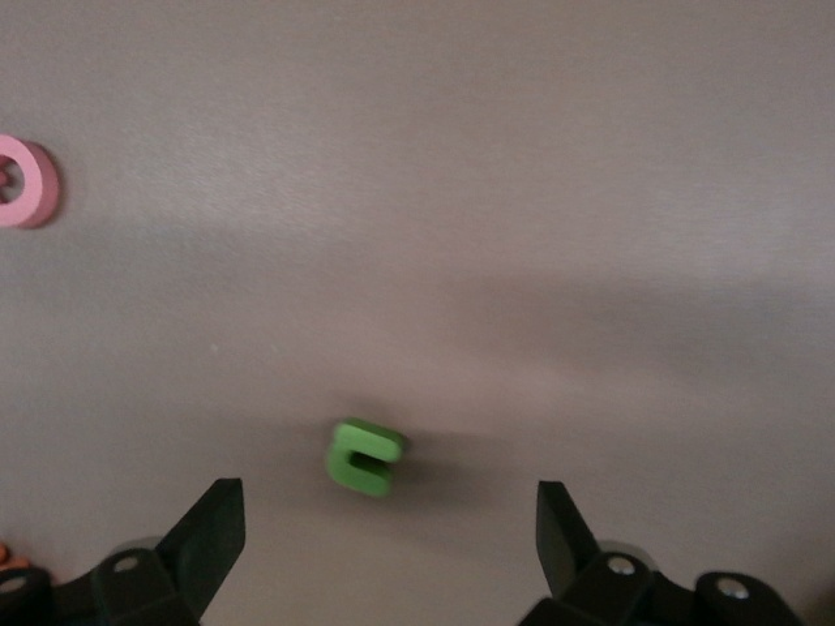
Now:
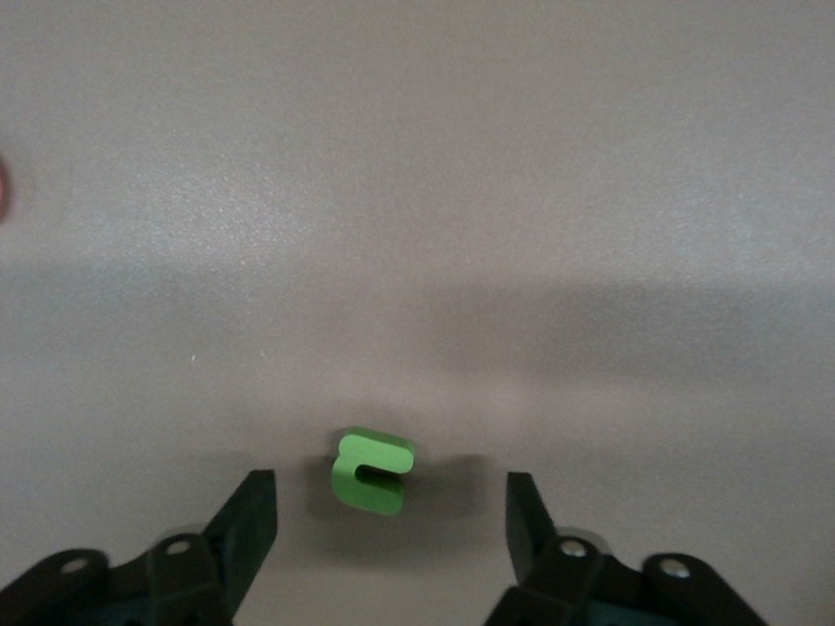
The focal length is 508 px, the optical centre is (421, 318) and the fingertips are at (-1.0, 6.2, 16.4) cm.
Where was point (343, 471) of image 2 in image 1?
[337, 453]
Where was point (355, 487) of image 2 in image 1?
[346, 468]
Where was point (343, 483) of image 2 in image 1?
[335, 462]
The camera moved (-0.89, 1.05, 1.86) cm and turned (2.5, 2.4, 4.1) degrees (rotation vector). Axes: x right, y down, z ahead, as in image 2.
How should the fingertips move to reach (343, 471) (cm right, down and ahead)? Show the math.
Same point in image 1: (337, 453)
Lens distortion: small
Without the rotation = (337, 453) rotated by (-2.5, -2.4, -4.1) degrees = (325, 485)
Shift in x = 325 - 343 = -18 px
Pixels from centre = 325 - 421 = -96 px
Depth = (focal length × move right - pixels from centre × move ahead) / shift = (508 × (-0.89) - (-96) × 1.86) / (-18) = (-452.12 - (-178.56)) / (-18) = -273.56 / (-18) = 15.2 cm
Right of the camera = (x - centre x) × depth / focal length = (343 - 421) × 15.2 / 508 = -2.3 cm
Down from the camera = (y - centre y) × depth / focal length = (471 - 318) × 15.2 / 508 = 4.6 cm
From the fingertips = (right, down, depth) - fingertips = (-2.3, 4.6, 15.2) - (-1.0, 6.2, 16.4) = (-1.3, -1.6, -1.2) cm
Would closing now pinch that exact spot? maybe
